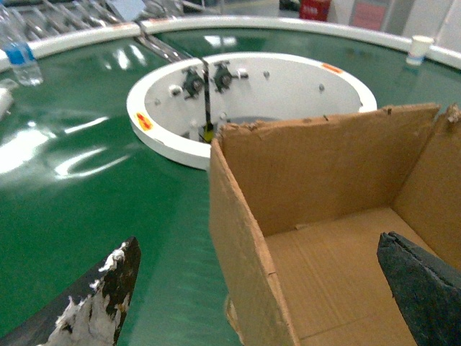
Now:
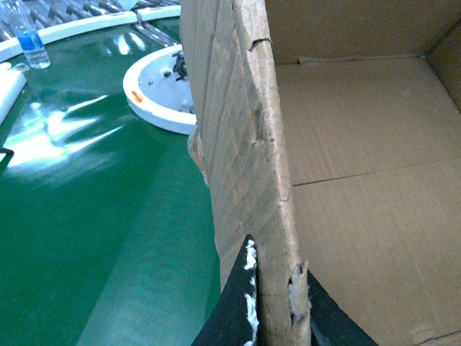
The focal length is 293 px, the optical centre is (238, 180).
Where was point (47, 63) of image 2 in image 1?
[39, 79]
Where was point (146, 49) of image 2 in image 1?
[150, 63]
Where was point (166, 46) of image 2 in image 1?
[172, 60]
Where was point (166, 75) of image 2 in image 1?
[174, 93]
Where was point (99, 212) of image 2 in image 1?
hidden
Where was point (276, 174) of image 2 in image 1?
moved
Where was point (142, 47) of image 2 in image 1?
[146, 62]
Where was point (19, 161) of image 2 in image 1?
out of view
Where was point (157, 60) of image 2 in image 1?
[165, 77]
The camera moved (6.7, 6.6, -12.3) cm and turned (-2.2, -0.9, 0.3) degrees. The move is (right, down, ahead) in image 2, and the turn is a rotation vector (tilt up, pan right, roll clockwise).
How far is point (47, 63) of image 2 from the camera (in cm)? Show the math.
Match in image 1: (39, 79)
Lens distortion: small
Without the rotation = (39, 79) rotated by (2.2, 0.9, -0.3) degrees = (42, 68)
Disparity in x = 42 - 47 = -5 px, too small to triangulate
Depth by eye ≈ 97.2 cm
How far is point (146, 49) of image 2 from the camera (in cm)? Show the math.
Match in image 1: (150, 63)
Lens distortion: small
Without the rotation = (150, 63) rotated by (2.2, 0.9, -0.3) degrees = (153, 51)
Disparity in x = 153 - 146 = 7 px, too small to triangulate
Depth by eye ≈ 110.7 cm
